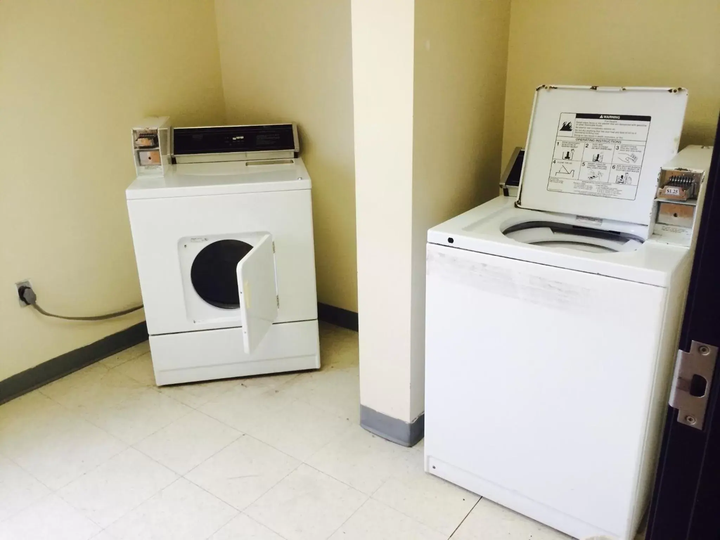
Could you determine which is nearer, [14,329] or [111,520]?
[111,520]

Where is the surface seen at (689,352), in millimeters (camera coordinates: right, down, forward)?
(393, 99, 673)

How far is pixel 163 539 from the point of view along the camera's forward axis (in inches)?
62.7

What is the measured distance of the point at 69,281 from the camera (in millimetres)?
2375

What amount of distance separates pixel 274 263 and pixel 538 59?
3.97 feet

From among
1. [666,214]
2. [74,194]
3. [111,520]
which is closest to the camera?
[666,214]

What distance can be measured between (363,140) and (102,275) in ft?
4.75

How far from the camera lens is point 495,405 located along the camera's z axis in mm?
1574

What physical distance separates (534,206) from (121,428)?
65.2 inches

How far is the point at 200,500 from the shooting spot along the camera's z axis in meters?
1.73

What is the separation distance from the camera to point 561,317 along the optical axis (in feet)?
4.53

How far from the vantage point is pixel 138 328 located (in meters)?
2.67

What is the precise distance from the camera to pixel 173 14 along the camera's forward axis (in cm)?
255

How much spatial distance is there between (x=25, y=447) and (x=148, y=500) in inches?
23.0

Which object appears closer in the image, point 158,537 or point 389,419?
point 158,537

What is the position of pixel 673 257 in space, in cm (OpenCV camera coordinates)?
(73, -3, 131)

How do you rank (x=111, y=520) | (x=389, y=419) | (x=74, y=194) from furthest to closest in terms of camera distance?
(x=74, y=194), (x=389, y=419), (x=111, y=520)

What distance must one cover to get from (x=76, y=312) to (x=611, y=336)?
2.11 m

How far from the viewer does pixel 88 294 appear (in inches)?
96.6

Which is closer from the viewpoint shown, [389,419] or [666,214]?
[666,214]

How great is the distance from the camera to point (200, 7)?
2.67 meters

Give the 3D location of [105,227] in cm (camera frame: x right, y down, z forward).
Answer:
(-111, -18, 246)

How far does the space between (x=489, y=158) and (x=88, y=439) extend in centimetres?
175
